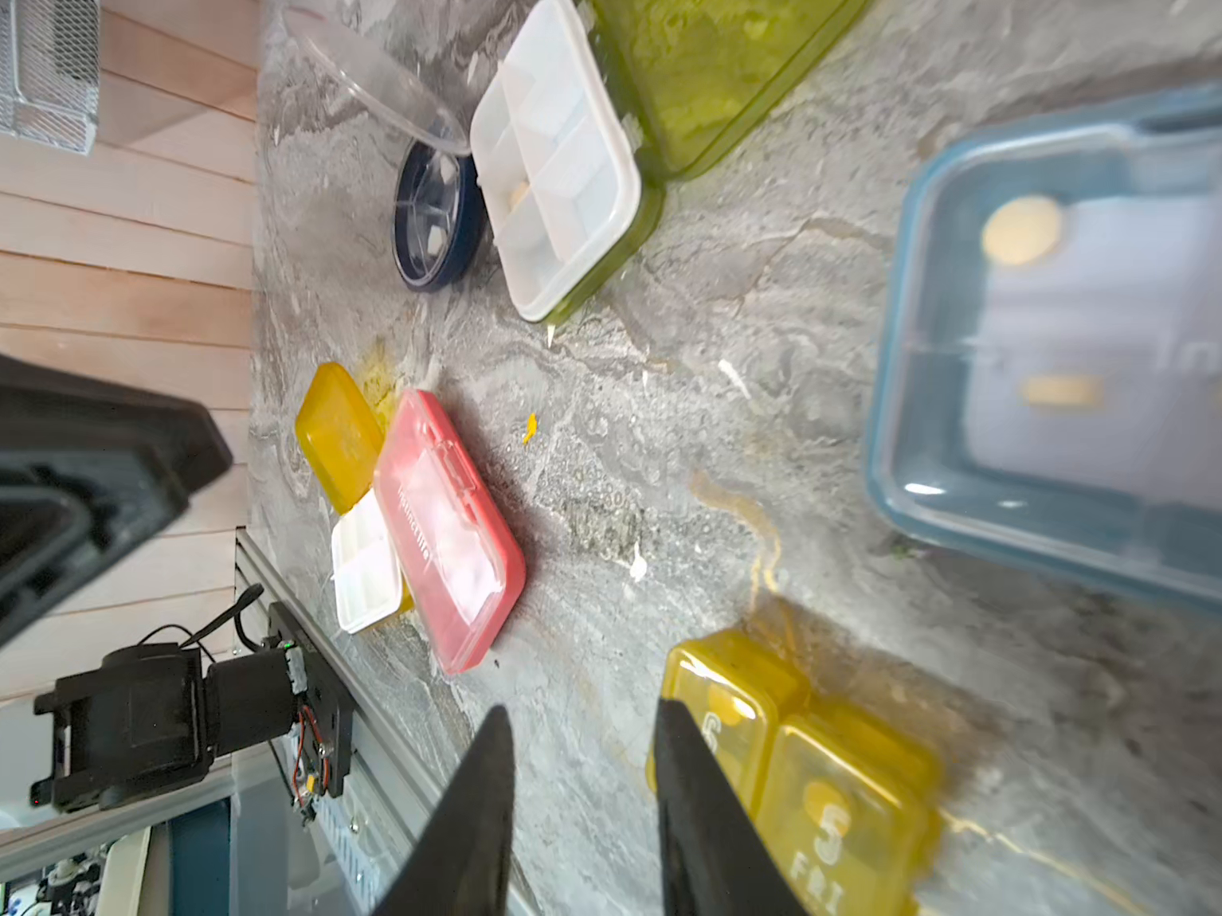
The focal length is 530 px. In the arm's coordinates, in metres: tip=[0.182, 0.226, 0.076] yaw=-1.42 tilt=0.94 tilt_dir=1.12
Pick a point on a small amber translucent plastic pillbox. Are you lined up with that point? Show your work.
Small amber translucent plastic pillbox: at (834, 788)
Where the gripper would land if it went straight down: (753, 658)
Gap right in the image: about 0.023 m
Gap up in the image: about -0.017 m
Image right, in the arm's axes = (cos(yaw), sin(yaw)) = (cos(-1.42), sin(-1.42)) = (0.150, -0.989)
Image up, in the arm's axes = (-sin(yaw), cos(yaw)) = (0.989, 0.150)
Move = gap right * image right + gap up * image up = 0.023 * (0.150, -0.989) + (-0.017) * (0.989, 0.150) = (-0.013, -0.025) m
New position = tip + move = (0.182, 0.226) + (-0.013, -0.025) = (0.169, 0.201) m
Length of the move = sqrt((-0.013)^2 + (-0.025)^2) = 0.028 m
Lined up (within 0.02 m)? 0.028 >= 0.02, so no
